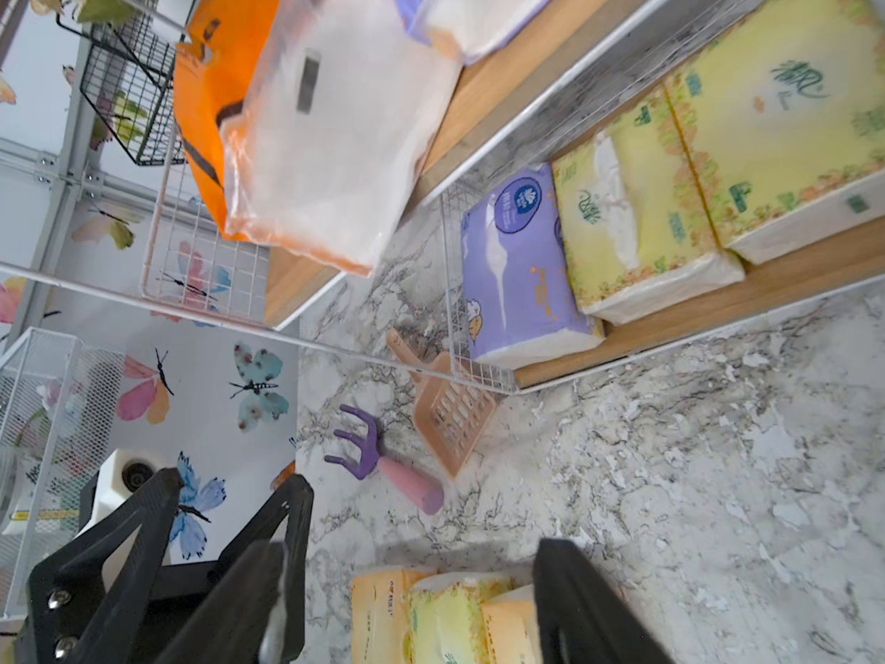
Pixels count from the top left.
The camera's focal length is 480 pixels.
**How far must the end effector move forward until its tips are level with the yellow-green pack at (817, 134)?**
That'd be 19 cm.

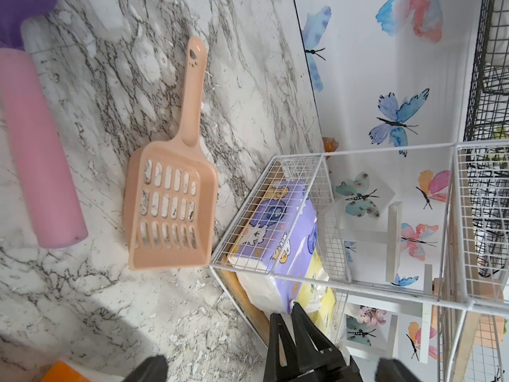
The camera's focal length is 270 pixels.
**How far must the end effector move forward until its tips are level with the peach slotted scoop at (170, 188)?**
That'd be 17 cm.

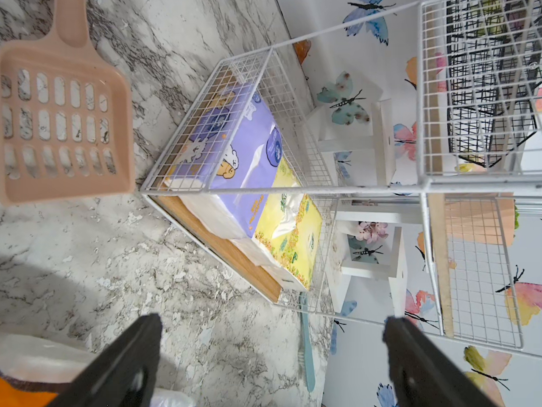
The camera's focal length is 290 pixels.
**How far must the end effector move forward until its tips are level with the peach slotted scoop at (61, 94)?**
That'd be 15 cm.

